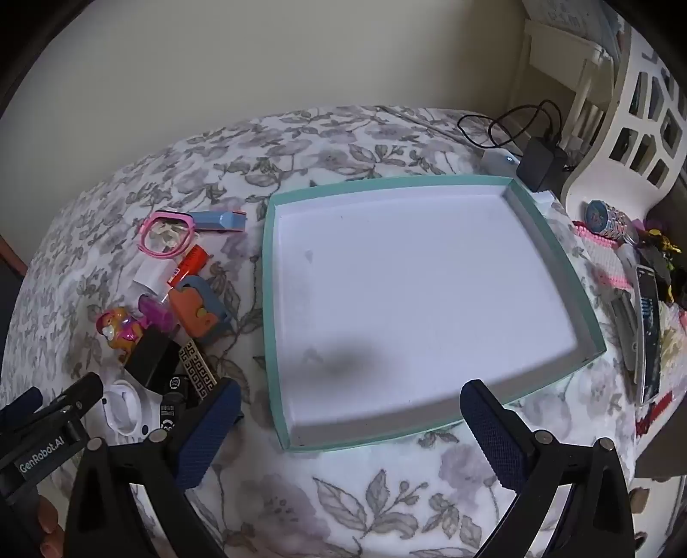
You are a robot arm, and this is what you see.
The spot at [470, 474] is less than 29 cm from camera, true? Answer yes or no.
Yes
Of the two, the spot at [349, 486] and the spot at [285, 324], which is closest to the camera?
The spot at [349, 486]
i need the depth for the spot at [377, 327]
About 21.0 cm
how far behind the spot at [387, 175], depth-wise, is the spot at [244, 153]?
About 5.7 cm
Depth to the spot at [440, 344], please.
About 20.1 cm
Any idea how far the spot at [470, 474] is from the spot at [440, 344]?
About 10.9 cm
